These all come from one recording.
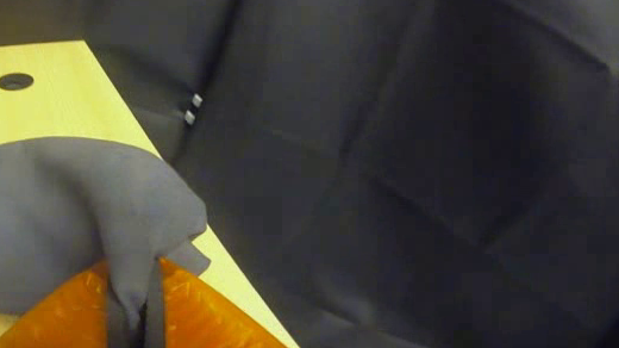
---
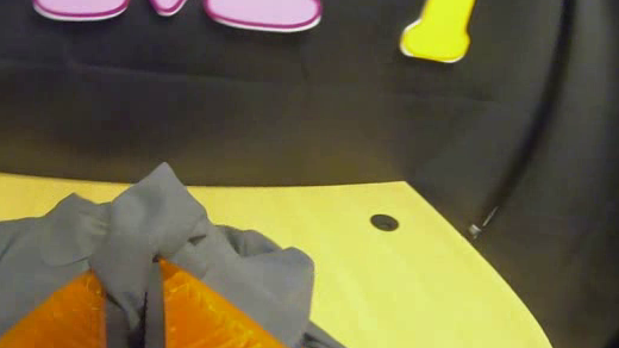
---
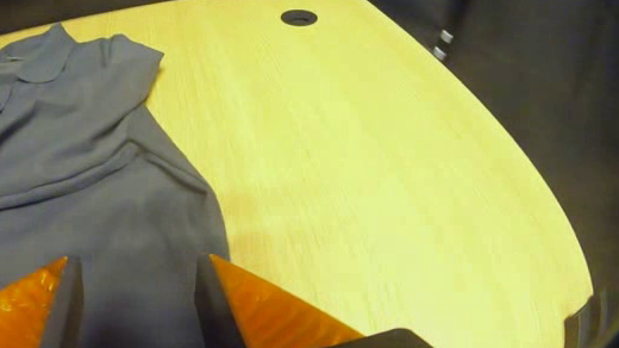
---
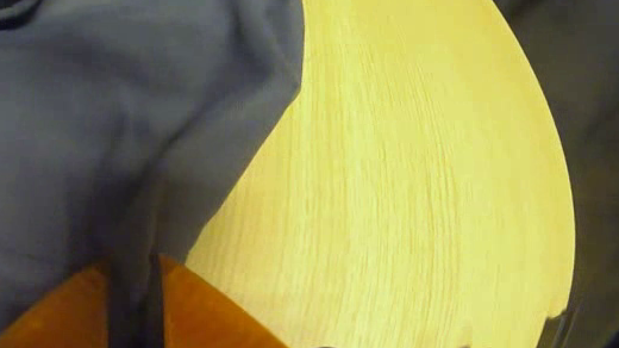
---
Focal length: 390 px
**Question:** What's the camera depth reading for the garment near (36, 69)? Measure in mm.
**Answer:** 149

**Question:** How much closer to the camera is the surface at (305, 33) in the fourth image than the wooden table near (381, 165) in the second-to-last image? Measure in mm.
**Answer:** 115

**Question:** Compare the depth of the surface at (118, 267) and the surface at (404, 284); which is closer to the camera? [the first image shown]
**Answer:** surface at (118, 267)

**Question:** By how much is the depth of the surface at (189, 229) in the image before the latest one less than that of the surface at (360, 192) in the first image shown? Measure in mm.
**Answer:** 352

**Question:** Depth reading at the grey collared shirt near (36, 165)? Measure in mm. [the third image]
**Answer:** 280

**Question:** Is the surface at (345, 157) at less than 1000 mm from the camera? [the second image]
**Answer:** Yes.

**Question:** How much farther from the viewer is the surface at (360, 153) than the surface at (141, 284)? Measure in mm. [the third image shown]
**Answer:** 130

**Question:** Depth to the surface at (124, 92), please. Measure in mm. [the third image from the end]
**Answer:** 466

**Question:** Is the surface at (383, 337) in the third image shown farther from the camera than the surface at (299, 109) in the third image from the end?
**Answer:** No.

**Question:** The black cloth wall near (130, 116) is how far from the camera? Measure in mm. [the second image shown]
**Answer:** 501

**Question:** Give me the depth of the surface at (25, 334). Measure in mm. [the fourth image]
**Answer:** 76

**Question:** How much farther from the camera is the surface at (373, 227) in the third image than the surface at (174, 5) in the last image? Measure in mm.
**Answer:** 119

